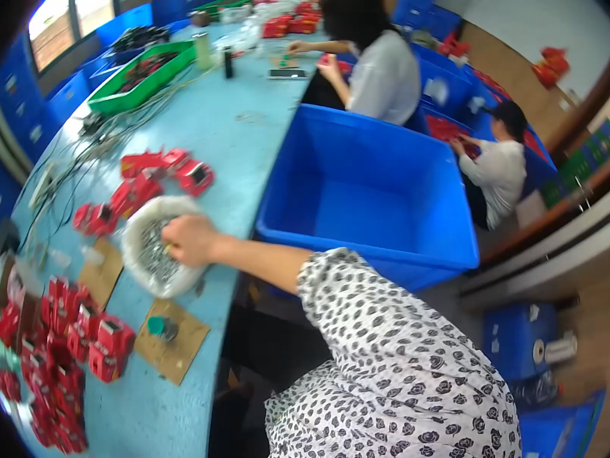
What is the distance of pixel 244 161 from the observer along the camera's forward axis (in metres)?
0.526

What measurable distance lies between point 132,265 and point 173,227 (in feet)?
0.379

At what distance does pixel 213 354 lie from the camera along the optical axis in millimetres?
339

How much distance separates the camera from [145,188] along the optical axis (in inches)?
16.79

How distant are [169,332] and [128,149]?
1.827ft

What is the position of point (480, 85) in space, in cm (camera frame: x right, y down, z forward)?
(158.0, -135.0, 139.4)

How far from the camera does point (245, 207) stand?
47.5cm

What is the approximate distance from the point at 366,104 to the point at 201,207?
24.61 inches

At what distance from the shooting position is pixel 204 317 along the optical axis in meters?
0.363

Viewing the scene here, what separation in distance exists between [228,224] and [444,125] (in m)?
1.676

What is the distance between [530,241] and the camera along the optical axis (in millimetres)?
683

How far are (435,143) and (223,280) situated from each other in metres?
0.790

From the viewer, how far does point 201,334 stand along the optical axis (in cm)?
34.9

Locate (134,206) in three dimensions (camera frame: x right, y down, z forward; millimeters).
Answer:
(-384, -53, 423)

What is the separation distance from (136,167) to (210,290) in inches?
14.10

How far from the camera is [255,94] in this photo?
2.176 ft

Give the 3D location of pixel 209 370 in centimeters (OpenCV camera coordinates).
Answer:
(-16.8, 23.9, 32.6)

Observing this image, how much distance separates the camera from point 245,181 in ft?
1.654
